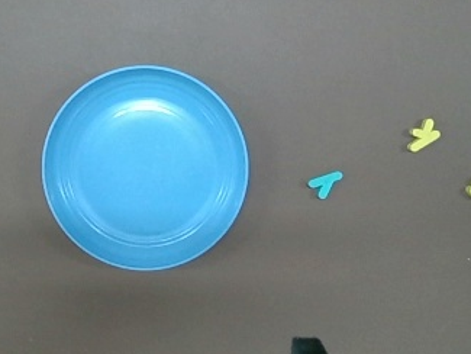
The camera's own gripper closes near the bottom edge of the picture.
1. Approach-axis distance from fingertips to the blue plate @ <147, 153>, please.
around 394 millimeters
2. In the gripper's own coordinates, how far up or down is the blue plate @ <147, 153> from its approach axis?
12 millimeters up
